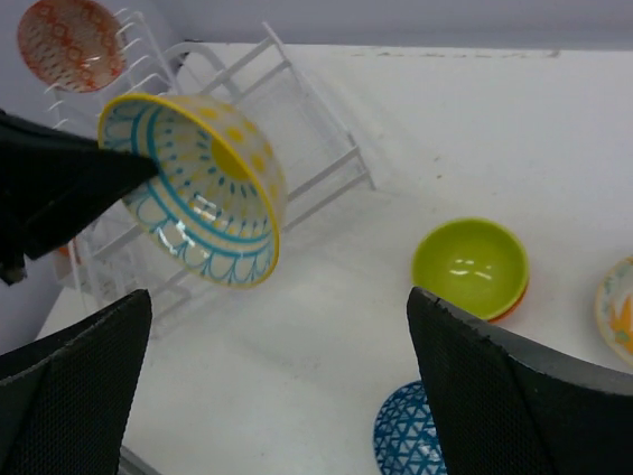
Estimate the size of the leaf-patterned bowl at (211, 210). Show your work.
True size ~ 11.3 cm
Edge pixels: (164, 95), (246, 287)
Size in the image = sqrt((246 - 164)**2 + (287 - 95)**2) = 209 px
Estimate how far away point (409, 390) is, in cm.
43.5
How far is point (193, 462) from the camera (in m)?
0.557
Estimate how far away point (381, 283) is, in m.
0.545
